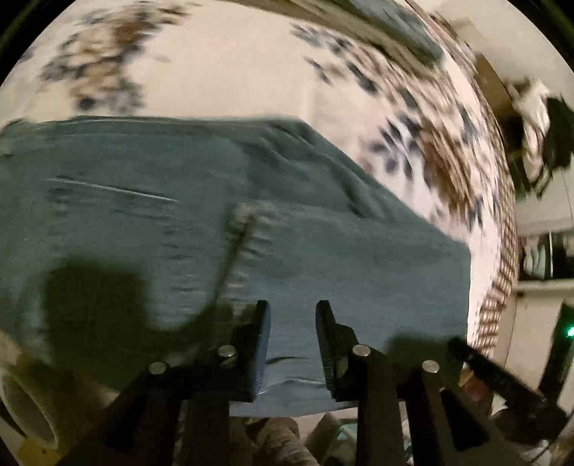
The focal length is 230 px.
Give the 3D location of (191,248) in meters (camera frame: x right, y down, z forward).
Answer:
(-0.067, 0.010, 0.151)

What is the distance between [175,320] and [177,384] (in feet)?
0.298

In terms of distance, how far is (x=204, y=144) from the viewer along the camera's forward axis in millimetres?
153

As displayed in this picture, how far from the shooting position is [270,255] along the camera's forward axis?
16.4cm

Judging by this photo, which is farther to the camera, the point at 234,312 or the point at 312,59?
the point at 312,59

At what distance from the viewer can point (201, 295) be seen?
0.148m

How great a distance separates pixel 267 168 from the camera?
170mm

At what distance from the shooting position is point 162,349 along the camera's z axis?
0.419ft

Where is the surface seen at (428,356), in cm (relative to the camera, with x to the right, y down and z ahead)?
(15.4, 13.1, 18.8)

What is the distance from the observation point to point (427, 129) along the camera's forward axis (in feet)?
0.826

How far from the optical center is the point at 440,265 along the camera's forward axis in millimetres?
224

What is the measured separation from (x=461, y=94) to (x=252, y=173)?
1.756 feet

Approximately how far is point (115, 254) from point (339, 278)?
0.570ft

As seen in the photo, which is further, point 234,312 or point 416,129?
point 416,129

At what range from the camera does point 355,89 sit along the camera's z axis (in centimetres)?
21.3

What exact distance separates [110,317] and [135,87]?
189 mm

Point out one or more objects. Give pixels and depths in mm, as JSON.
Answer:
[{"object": "floral blanket", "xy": [222, 70], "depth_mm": 165}]

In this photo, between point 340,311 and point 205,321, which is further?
point 340,311
